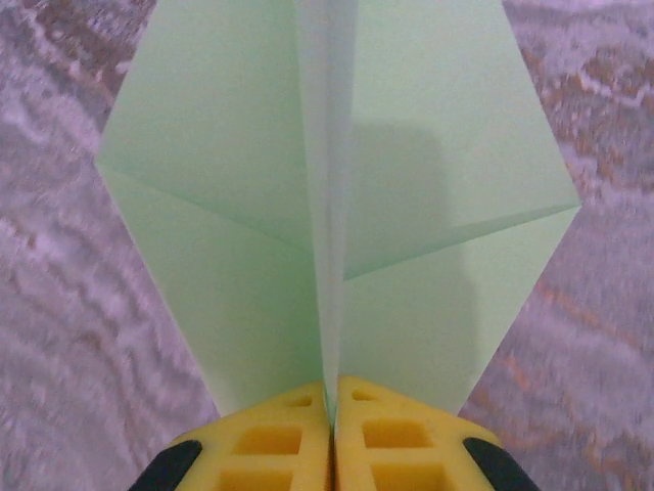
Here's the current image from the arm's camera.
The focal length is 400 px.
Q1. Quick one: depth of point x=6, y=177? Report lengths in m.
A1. Approximately 0.174 m.

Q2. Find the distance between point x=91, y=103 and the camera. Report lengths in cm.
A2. Estimated at 16.8 cm.

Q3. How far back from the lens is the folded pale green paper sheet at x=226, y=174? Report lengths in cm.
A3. That's 10.5 cm.

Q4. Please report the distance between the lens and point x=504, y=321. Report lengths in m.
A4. About 0.102 m from the camera.

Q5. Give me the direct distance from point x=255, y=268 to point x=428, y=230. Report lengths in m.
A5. Approximately 0.046 m.

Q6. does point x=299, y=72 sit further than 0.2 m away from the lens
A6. No.

